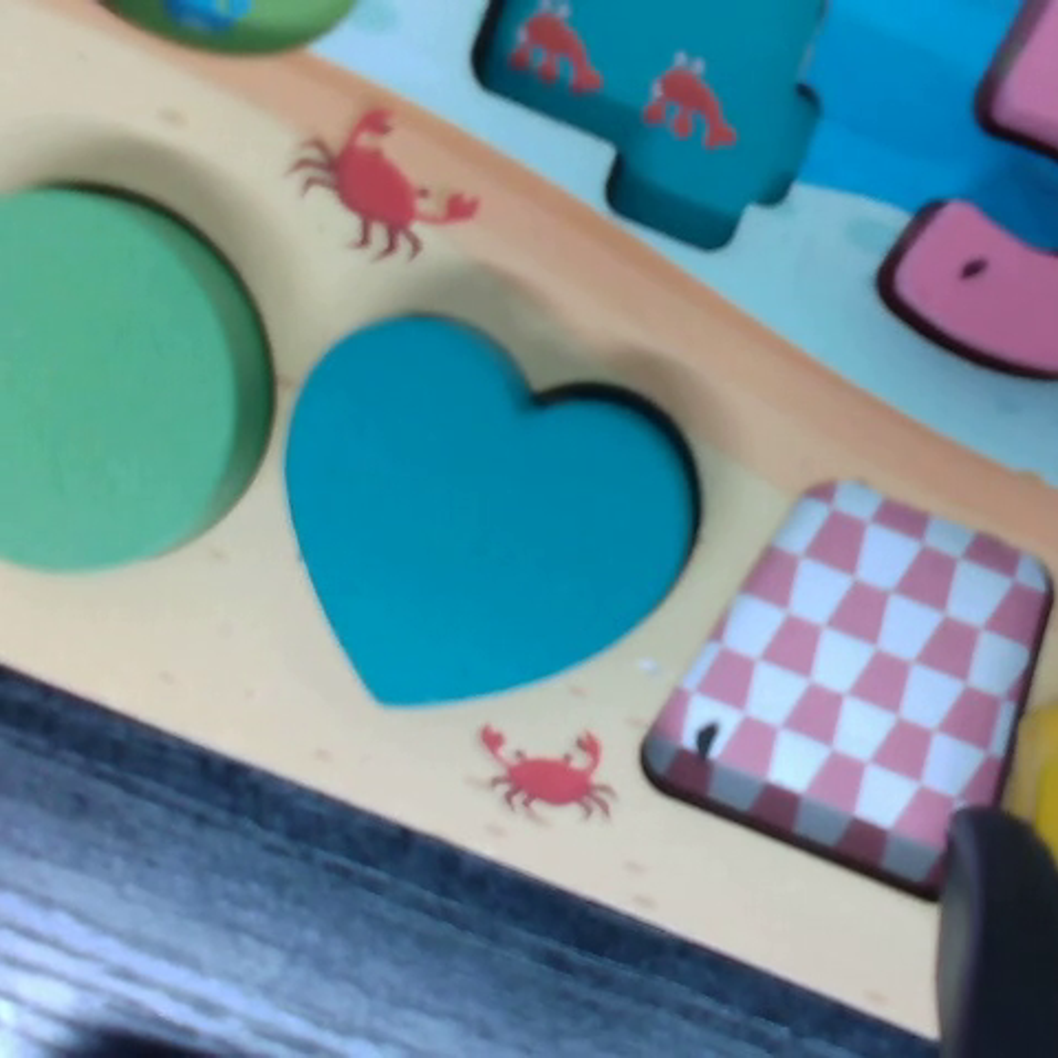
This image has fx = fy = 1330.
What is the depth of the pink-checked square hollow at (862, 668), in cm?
10.5
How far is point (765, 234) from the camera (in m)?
0.09
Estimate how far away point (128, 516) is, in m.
0.10
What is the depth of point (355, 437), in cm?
9.2
